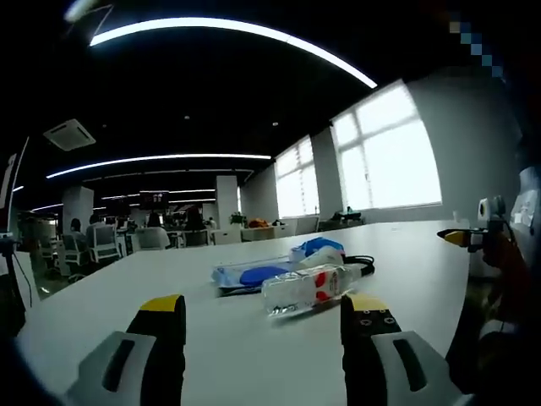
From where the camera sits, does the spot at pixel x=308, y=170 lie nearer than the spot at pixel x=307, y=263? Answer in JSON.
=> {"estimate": false}
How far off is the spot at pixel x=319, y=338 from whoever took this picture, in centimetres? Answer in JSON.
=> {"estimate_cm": 16}
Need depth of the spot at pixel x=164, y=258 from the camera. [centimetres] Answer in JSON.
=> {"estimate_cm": 70}
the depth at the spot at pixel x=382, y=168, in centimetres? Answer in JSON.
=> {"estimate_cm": 223}
